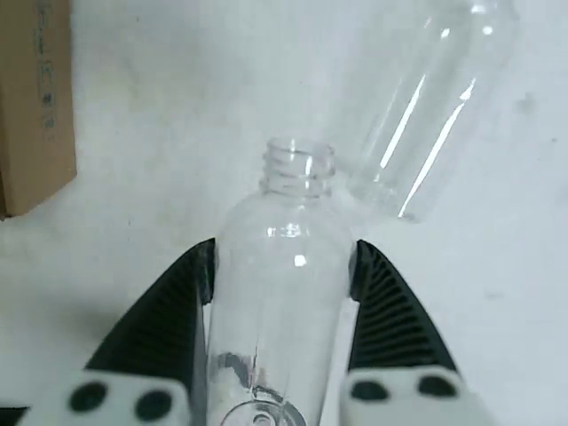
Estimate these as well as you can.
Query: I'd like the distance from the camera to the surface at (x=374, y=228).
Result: Roughly 230 mm
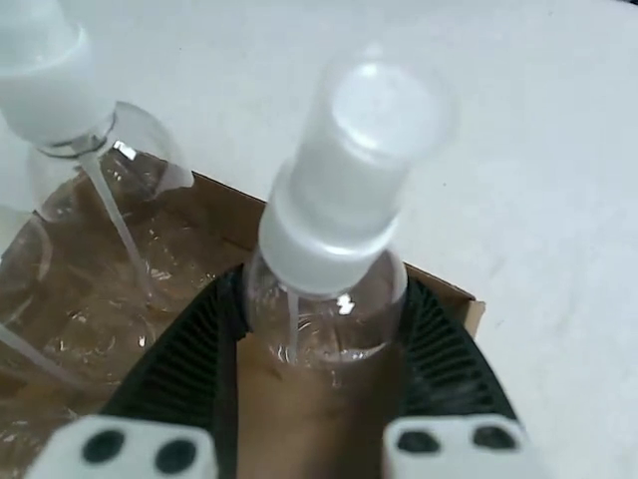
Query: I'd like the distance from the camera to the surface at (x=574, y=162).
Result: Roughly 243 mm
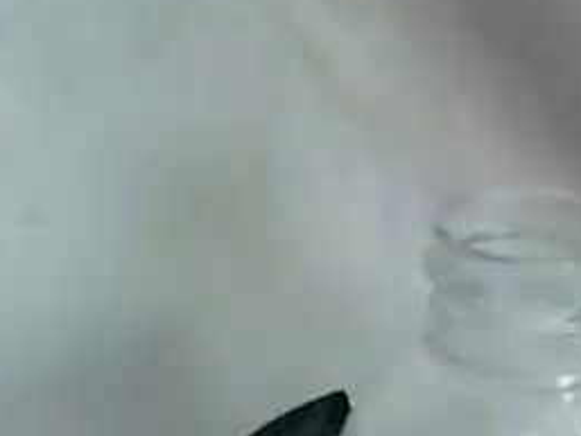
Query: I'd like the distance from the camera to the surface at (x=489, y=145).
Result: Roughly 153 mm
